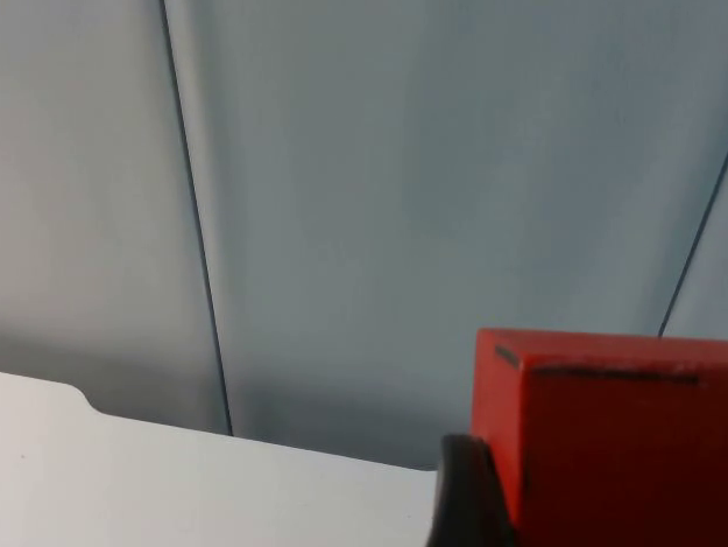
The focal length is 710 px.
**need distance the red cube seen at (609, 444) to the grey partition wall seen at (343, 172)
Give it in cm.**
around 50.0 cm

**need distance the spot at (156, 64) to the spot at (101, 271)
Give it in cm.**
around 23.9 cm

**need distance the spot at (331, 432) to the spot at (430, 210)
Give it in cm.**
around 30.8 cm

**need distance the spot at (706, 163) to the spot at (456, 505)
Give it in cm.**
around 48.4 cm

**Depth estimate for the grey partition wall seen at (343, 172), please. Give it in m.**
around 0.578 m

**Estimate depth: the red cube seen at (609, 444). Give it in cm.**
around 9.1 cm

